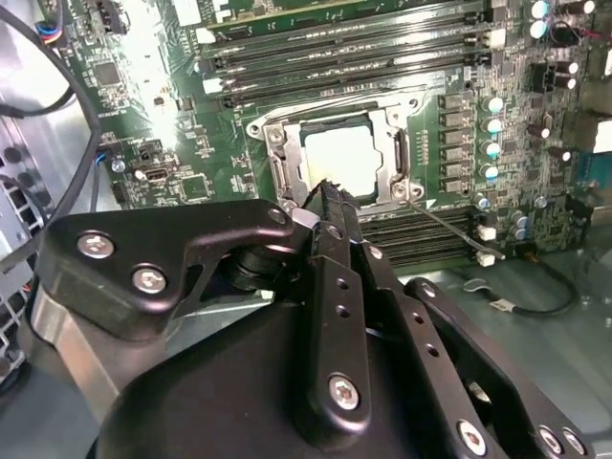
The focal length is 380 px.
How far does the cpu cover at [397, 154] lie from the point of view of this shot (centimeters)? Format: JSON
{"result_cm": 22.6}
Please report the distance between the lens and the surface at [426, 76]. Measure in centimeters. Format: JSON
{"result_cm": 21.2}
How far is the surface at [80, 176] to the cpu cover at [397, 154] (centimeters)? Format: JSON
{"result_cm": 17.5}
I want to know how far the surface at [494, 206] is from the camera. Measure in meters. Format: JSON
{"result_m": 0.249}
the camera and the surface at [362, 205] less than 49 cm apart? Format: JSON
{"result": true}
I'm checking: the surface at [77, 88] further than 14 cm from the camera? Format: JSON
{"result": true}
